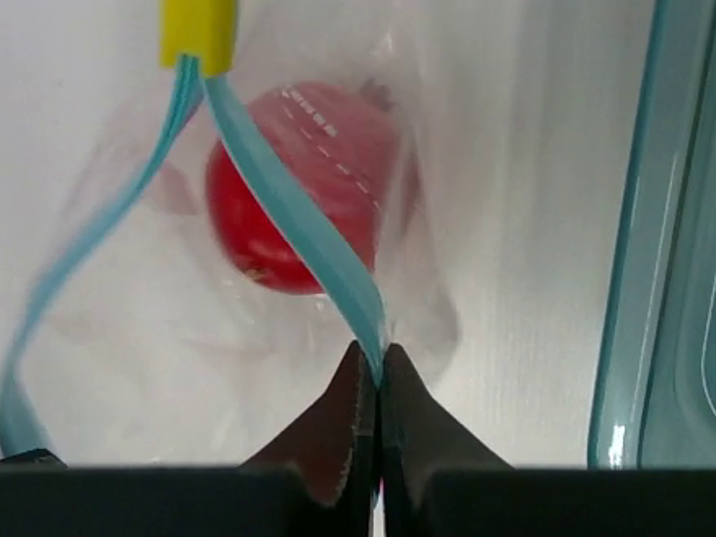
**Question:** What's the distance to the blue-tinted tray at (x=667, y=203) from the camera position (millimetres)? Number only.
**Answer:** 156

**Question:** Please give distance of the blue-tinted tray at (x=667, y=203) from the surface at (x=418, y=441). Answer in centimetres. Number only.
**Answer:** 10.6

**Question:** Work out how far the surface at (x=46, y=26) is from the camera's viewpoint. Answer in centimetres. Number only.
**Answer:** 32.5

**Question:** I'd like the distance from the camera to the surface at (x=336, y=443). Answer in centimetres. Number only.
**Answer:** 8.7

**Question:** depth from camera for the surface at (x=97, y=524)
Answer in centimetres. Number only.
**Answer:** 3.2

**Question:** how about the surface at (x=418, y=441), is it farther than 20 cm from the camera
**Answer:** No.

